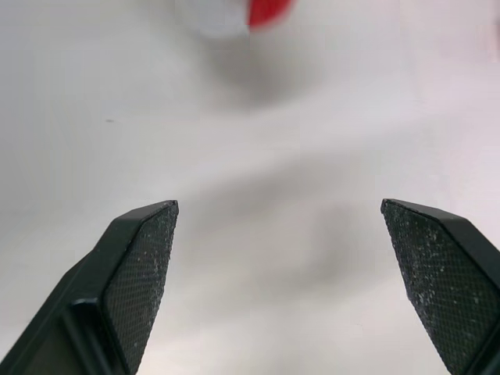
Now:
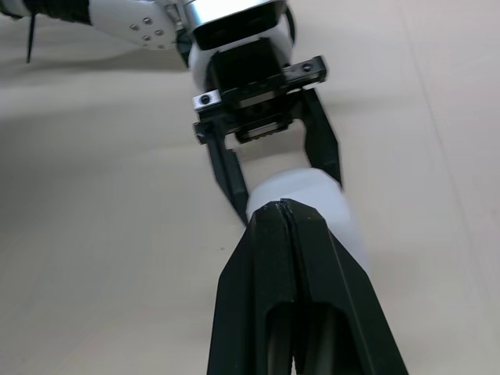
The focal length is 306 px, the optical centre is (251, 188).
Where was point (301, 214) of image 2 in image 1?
on the gripper
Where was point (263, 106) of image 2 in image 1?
out of view
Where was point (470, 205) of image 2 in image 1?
[412, 34]
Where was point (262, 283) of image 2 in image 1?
on the gripper
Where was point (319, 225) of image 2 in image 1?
on the gripper
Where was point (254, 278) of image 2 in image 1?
on the gripper
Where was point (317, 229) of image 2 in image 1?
on the gripper
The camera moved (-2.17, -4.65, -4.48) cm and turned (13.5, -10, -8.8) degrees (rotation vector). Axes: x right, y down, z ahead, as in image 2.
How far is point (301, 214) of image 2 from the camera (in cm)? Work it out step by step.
Same point in image 1: it moves with the camera, so can't triangulate
Depth ≈ 7.7 cm
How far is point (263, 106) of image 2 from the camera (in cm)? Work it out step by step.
Same point in image 1: out of view, so can't triangulate
Depth ≈ 18.6 cm
